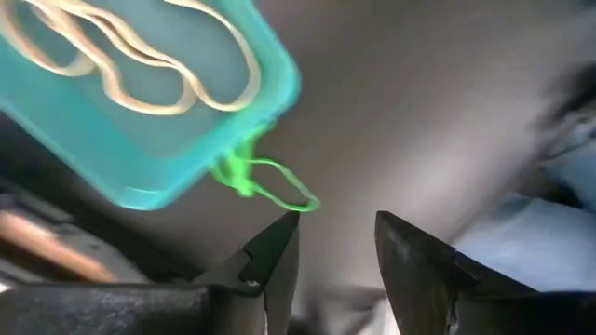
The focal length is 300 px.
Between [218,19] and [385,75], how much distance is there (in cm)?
13.9

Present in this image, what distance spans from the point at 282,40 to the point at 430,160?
0.180 metres

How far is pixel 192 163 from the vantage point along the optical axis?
0.756 ft

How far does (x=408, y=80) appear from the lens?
0.260 m

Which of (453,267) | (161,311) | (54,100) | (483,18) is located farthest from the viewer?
(483,18)

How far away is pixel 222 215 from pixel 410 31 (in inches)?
8.74

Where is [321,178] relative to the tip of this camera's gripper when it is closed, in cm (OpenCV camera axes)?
(0.9, -1.2, 16.5)

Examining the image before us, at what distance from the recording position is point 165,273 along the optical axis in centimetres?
25.3

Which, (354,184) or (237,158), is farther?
(354,184)

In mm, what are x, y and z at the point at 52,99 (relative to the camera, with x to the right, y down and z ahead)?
(-162, -47, 195)

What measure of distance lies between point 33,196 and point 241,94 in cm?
17.3

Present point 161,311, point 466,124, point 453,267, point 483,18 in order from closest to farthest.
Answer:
point 161,311 < point 453,267 < point 483,18 < point 466,124

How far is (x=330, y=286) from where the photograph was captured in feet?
1.063

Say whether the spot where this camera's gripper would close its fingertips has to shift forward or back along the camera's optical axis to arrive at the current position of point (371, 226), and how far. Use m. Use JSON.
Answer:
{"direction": "back", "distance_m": 0.021}

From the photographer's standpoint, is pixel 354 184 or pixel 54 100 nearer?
pixel 54 100

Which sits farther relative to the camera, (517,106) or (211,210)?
(517,106)

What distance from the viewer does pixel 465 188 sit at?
0.318m

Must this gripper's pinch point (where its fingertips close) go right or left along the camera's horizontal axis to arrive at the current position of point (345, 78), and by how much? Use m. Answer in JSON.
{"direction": "right", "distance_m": 0.026}

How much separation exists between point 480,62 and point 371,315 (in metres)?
0.294

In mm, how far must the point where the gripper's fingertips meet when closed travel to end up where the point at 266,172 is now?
157

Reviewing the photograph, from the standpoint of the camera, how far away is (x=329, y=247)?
1.000 ft

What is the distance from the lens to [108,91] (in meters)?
0.208

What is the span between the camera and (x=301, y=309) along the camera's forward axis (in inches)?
12.86

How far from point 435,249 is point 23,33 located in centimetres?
25.2

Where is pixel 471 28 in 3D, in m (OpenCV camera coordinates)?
(0.146, -0.122, 0.255)

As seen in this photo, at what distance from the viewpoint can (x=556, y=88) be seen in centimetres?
29.8

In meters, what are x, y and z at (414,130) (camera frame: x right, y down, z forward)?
(0.106, -0.037, 0.279)
